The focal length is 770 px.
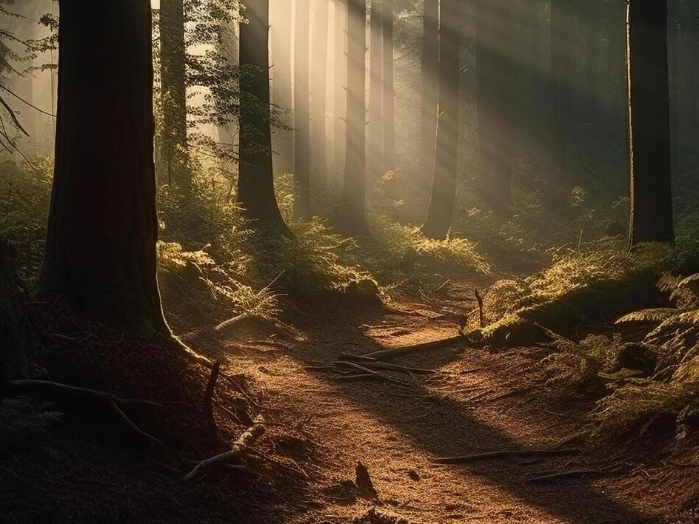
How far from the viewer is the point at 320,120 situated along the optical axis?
4119 centimetres

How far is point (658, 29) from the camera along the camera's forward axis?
11837 millimetres

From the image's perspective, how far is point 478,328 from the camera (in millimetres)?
10712

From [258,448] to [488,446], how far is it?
86.7 inches

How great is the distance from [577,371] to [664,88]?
251 inches

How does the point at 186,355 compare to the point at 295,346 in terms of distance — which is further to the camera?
the point at 295,346

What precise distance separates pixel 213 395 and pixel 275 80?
3073 cm

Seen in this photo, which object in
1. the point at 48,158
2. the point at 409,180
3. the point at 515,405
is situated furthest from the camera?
the point at 409,180

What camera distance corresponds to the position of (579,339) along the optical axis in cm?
923

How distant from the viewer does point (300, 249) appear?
14.4 meters

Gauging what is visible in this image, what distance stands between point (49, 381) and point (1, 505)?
3.92 feet

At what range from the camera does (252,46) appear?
665 inches

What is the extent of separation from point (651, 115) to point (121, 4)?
856cm

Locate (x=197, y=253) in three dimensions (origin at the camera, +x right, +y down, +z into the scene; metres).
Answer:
(-2.27, -0.13, 11.54)

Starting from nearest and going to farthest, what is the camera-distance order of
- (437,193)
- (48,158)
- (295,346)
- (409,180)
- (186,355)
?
(186,355) < (295,346) < (48,158) < (437,193) < (409,180)

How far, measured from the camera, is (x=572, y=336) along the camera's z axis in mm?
9385

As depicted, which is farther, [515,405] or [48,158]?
[48,158]

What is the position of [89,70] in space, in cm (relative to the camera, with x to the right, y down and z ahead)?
(-219, -161, 651)

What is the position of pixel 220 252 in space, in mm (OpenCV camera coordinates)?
(-2229, -173, 13324)

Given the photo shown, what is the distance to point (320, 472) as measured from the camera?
19.9ft

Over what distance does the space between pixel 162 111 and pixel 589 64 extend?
3275 centimetres

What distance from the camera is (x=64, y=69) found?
21.6ft

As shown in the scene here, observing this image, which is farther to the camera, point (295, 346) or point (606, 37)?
point (606, 37)
